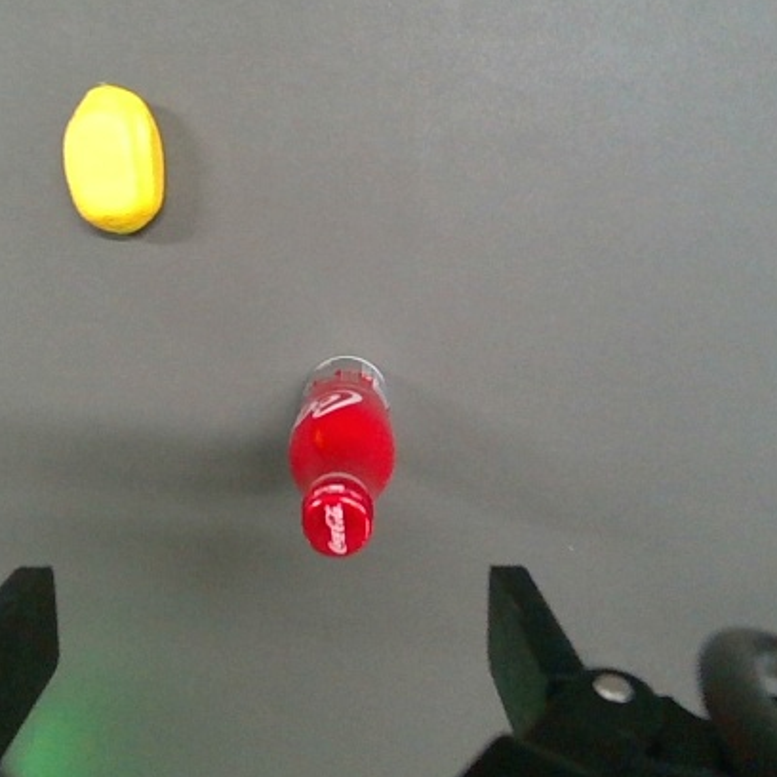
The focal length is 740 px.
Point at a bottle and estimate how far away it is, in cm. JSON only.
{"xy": [341, 446], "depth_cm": 32.0}
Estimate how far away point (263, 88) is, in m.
0.427
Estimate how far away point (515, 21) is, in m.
0.414
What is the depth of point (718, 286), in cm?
43.5
